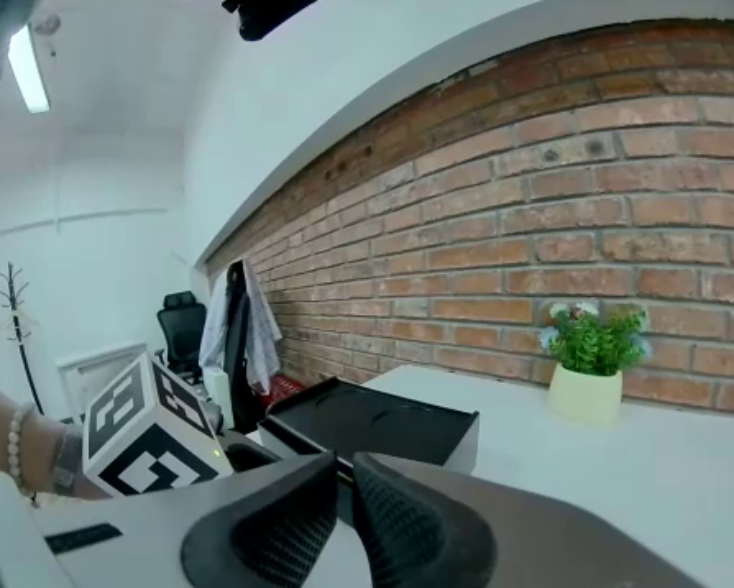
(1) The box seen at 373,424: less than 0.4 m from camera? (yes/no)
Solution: Yes.
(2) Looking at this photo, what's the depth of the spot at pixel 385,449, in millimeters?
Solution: About 225 mm from the camera.
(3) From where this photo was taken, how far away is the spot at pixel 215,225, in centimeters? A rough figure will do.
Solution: Roughly 148 cm.
